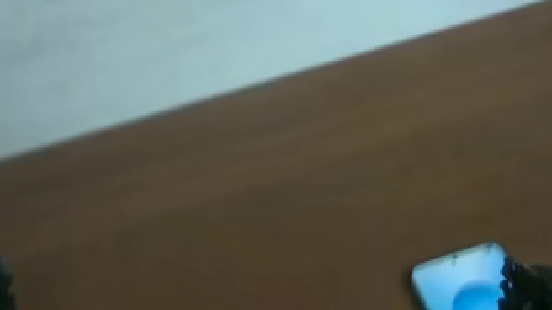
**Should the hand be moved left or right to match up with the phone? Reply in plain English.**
Right for the phone.

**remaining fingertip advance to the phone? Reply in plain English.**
Estimated 0.235 m.

